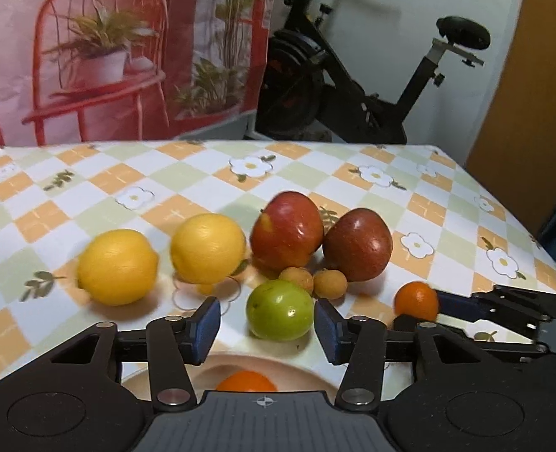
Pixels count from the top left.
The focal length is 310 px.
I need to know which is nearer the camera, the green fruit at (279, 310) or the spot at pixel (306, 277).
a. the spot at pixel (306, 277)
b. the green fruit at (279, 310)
b
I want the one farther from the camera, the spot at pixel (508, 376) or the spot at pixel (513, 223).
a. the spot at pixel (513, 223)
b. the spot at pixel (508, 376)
a
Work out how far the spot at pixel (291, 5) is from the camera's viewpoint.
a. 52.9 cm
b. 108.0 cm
b
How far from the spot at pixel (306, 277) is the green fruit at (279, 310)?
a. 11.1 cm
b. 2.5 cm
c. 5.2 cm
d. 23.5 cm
c
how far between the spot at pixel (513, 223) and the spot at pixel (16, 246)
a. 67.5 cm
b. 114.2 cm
a
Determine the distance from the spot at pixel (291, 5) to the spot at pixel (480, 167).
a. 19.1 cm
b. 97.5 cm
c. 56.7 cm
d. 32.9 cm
b
